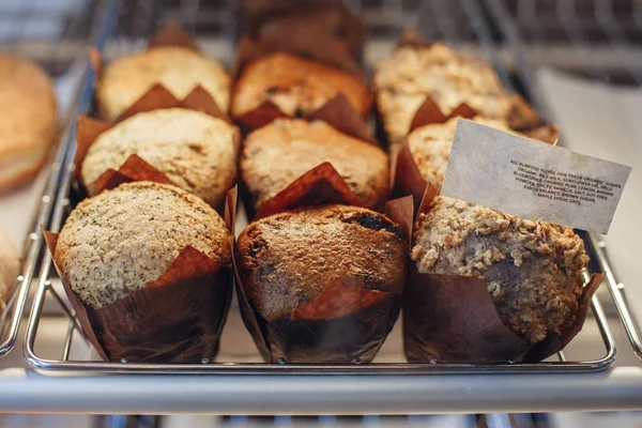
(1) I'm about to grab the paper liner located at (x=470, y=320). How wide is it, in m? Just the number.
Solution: 0.078
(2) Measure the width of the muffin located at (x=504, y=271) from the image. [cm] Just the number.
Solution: 7.7
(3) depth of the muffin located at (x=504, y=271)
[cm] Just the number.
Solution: 42.3
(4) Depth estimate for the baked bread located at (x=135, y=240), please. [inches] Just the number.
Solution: 16.7
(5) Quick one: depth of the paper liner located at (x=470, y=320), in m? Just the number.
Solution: 0.423
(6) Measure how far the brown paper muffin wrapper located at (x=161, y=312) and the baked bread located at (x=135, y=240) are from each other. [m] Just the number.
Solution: 0.035
